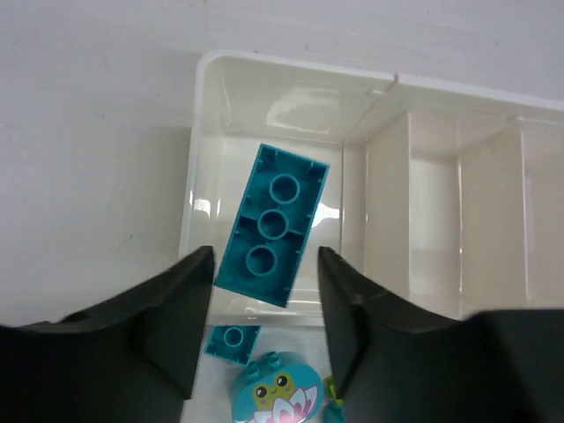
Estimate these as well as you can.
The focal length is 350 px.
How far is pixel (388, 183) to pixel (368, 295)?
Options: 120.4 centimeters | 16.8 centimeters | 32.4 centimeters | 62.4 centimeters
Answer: 16.8 centimeters
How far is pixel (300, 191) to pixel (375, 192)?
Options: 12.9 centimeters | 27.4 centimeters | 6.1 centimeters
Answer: 12.9 centimeters
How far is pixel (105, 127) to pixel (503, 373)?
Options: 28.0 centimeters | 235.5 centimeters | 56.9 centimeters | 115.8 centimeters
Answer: 28.0 centimeters
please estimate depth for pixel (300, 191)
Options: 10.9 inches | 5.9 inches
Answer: 5.9 inches
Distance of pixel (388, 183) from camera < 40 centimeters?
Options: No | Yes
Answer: Yes
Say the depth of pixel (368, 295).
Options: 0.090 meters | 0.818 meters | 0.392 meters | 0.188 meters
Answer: 0.090 meters
